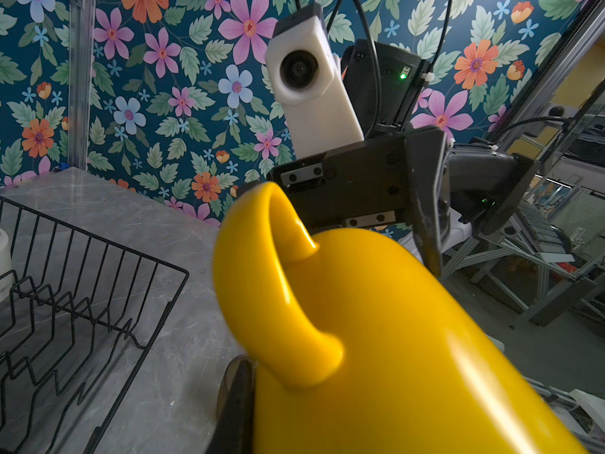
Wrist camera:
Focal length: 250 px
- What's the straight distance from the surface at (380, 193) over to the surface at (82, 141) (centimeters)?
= 80.4
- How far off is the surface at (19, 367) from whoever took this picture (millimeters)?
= 263
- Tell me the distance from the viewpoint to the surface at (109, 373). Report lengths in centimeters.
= 31.4
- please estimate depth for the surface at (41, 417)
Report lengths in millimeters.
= 245
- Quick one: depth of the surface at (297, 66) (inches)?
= 5.8
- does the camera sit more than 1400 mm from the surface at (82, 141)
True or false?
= False.
